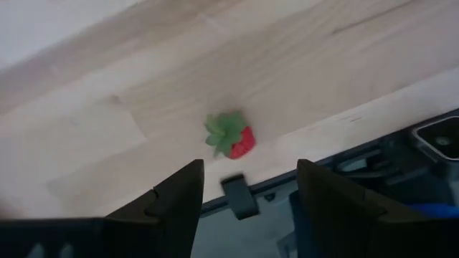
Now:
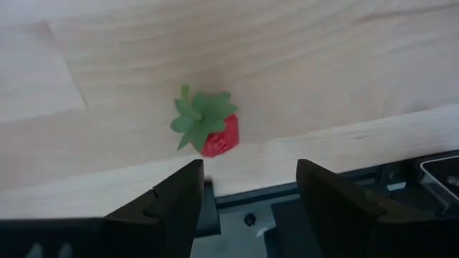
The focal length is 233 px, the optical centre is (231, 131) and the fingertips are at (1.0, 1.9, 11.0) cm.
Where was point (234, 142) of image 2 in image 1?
[253, 145]
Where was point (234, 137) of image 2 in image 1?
[251, 141]
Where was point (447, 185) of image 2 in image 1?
[436, 146]
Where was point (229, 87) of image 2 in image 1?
[242, 104]
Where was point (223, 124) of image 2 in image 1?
[240, 136]
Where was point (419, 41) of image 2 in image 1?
[383, 37]
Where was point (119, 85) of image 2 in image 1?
[166, 121]
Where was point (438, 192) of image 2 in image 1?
[429, 152]
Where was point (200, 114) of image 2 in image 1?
[223, 131]
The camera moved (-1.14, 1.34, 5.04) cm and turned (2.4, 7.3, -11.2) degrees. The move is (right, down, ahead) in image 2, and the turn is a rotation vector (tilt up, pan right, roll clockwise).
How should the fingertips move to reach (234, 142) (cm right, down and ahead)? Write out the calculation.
Match in image 1: (253, 145)
Lens distortion: small
Without the rotation = (253, 145) rotated by (-2.4, -7.3, 11.2) degrees = (219, 156)
Parallax in x = 219 − 234 = -15 px
Pixels from centre = 219 − 231 = -12 px
Depth = (focal length × move right − pixels from centre × move ahead) ÷ parallax = (233 × (-1.14) − (-12) × 5.04) ÷ (-15) = (-265.62 − (-60.48)) ÷ (-15) = -205.14 ÷ (-15) = 13.7 cm
Right of the camera = (x − centre x) × depth ÷ focal length = (234 − 231) × 13.7 ÷ 233 = 0.2 cm
Down from the camera = (y − centre y) × depth ÷ focal length = (142 − 131) × 13.7 ÷ 233 = 0.6 cm
From the fingertips = (right, down, depth) − fingertips = (0.2, 0.6, 13.7) − (1.0, 1.9, 11.0) = (-0.8, -1.3, 2.7) cm
Is that point where the fingertips would close? no
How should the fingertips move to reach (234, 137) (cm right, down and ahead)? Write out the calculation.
Match in image 1: (251, 141)
Lens distortion: small
Without the rotation = (251, 141) rotated by (-2.4, -7.3, 11.2) degrees = (218, 152)
Parallax in x = 218 − 234 = -16 px
Pixels from centre = 218 − 231 = -13 px
Depth = (focal length × move right − pixels from centre × move ahead) ÷ parallax = (233 × (-1.14) − (-13) × 5.04) ÷ (-16) = (-265.62 − (-65.52)) ÷ (-16) = -200.1 ÷ (-16) = 12.5 cm
Right of the camera = (x − centre x) × depth ÷ focal length = (234 − 231) × 12.5 ÷ 233 = 0.2 cm
Down from the camera = (y − centre y) × depth ÷ focal length = (137 − 131) × 12.5 ÷ 233 = 0.3 cm
From the fingertips = (right, down, depth) − fingertips = (0.2, 0.3, 12.5) − (1.0, 1.9, 11.0) = (-0.8, -1.6, 1.5) cm
Is that point where the fingertips would close? no
